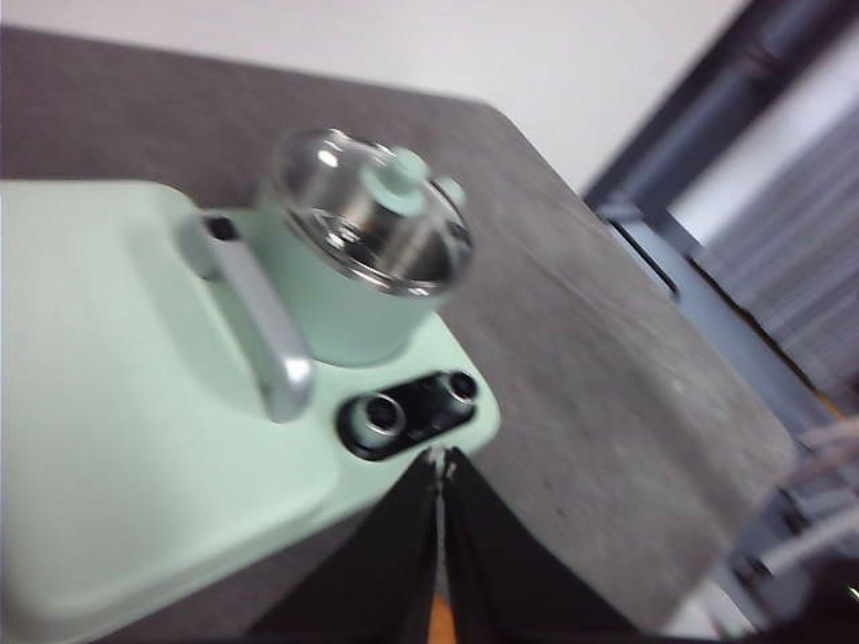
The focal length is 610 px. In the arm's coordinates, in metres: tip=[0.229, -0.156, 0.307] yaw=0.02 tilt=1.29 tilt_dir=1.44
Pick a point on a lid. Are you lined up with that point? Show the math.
Lid: pixel (363, 200)
Spot straight below the gripper: below the picture
Error right in the picture ≈ -0.002 m
Error up in the picture ≈ 0.311 m
Picture right, in the arm's axes = (cos(yaw), sin(yaw)) = (cos(0.02), sin(0.02)) = (1.000, 0.020)
Picture up, in the arm's axes = (-sin(yaw), cos(yaw)) = (-0.020, 1.000)
Move = error right × picture right + error up × picture up = -0.002 × (1.000, 0.020) + 0.311 × (-0.020, 1.000) = (-0.008, 0.311) m
Goal = tip + move = (0.229, -0.156) + (-0.008, 0.311) = (0.221, 0.155) m
Distance to move = √((-0.008)² + 0.311²) = 0.311 m
Lined up (within 0.02 m)? 0.311 ≥ 0.02, so no
